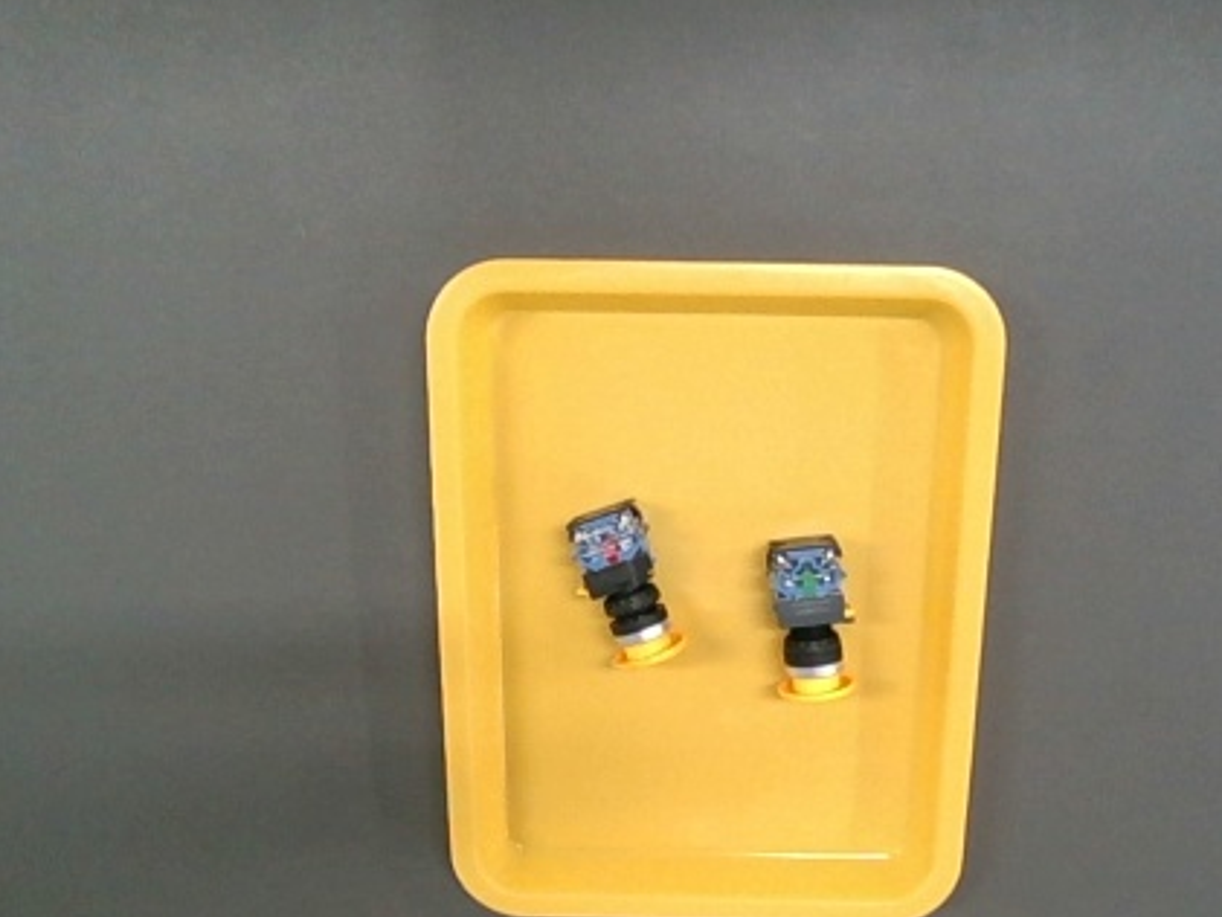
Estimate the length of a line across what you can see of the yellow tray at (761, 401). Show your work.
True size ~ 26.5 cm
Edges: (440, 586), (986, 597)
Apparent size = sqrt((986 - 440)**2 + (597 - 586)**2) = 546 px
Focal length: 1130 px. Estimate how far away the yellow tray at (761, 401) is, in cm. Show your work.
Depth = focal length * true size / apparent size = 1130 * 26.5 / 546 = 54.8 cm
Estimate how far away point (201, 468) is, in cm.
56.3
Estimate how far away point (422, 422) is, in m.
0.554
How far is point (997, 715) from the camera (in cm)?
58.7
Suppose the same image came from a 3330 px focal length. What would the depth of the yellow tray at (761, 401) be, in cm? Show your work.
Depth = focal length * true size / apparent size = 3330 * 26.5 / 546 = 161.6 cm
